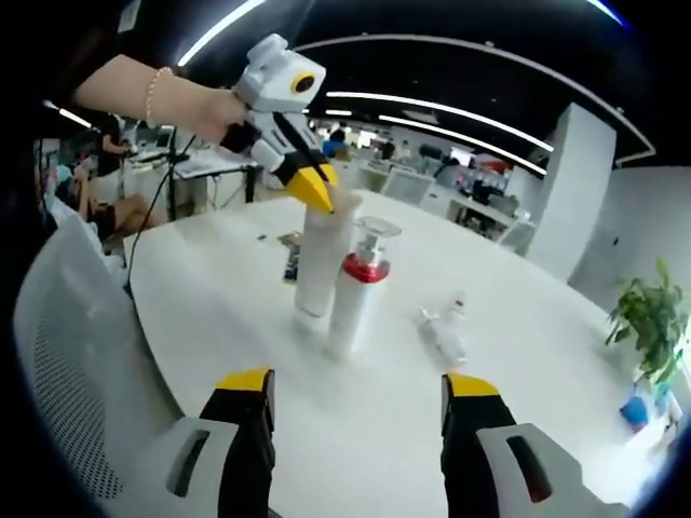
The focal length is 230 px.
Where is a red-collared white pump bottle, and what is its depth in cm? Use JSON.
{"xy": [365, 269], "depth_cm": 20.2}
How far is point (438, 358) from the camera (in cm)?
29.4
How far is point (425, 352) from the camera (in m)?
0.30
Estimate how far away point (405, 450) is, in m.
0.17
